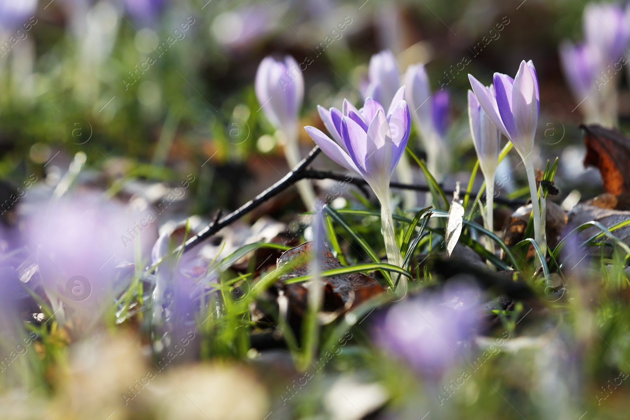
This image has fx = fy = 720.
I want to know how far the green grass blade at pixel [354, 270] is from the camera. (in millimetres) 268 millimetres
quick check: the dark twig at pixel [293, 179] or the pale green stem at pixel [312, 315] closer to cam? The pale green stem
